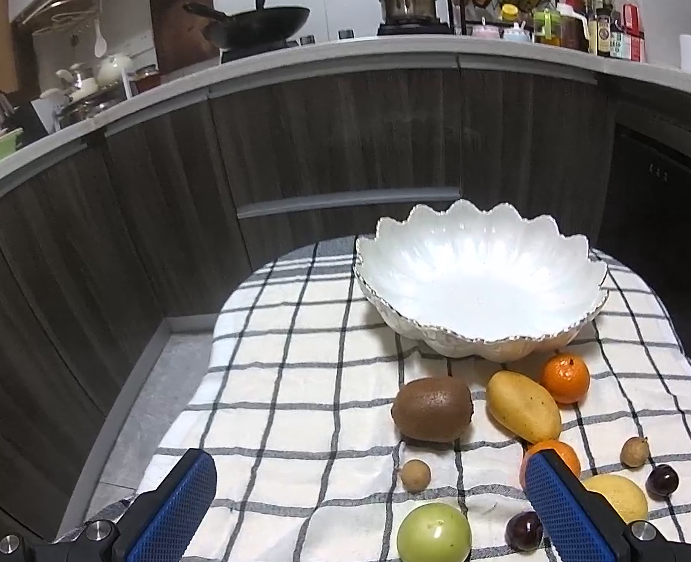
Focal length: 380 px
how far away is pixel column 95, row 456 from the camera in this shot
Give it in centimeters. 77.3 centimeters
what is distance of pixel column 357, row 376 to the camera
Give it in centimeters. 35.6 centimeters
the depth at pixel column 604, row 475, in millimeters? 181 millimeters
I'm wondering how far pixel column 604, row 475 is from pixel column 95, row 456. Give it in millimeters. 1098 millimeters
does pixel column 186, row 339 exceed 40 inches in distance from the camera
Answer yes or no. yes
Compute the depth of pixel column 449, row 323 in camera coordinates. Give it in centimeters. 39.4 centimeters
